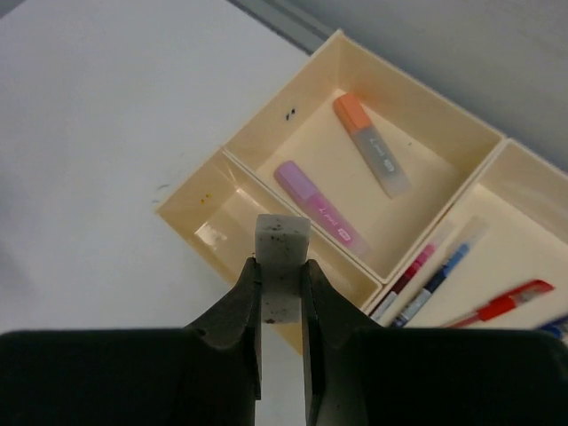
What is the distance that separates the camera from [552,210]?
0.920 feet

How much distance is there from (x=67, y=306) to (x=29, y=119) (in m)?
0.229

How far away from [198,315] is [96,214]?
5.99 inches

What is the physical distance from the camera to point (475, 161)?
299mm

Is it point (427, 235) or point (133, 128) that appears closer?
point (427, 235)

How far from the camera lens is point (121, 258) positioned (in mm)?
336

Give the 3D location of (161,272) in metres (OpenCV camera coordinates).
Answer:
(-0.122, 0.052, 0.329)

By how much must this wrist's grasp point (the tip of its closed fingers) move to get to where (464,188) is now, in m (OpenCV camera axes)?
(0.130, -0.043, 0.105)

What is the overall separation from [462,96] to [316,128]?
0.166 meters

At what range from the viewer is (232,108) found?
37.7 centimetres

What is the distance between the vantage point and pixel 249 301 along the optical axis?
97 millimetres

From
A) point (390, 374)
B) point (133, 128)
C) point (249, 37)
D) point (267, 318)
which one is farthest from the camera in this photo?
point (249, 37)

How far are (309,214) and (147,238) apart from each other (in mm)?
160

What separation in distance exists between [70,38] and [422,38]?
1.379ft

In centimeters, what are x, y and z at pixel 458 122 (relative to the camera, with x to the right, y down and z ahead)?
(13.7, -7.8, 28.2)

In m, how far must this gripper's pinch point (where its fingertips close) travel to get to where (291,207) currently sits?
0.120

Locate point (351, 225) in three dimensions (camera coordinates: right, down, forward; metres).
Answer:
(0.055, 0.008, 0.313)

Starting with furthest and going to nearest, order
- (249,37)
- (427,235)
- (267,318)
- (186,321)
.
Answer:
(249,37)
(186,321)
(427,235)
(267,318)

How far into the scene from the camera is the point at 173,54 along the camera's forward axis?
40.9cm

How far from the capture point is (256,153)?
327 millimetres

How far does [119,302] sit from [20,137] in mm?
235

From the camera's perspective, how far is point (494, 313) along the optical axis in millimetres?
284

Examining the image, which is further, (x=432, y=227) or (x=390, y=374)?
(x=432, y=227)

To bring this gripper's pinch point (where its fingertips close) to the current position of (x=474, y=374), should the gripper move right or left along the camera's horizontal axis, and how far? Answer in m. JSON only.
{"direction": "right", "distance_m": 0.019}

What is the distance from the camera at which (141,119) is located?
0.384 meters

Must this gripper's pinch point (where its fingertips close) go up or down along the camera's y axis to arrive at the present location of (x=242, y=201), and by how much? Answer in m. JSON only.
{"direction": "up", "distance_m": 0.037}

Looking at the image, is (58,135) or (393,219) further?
(58,135)
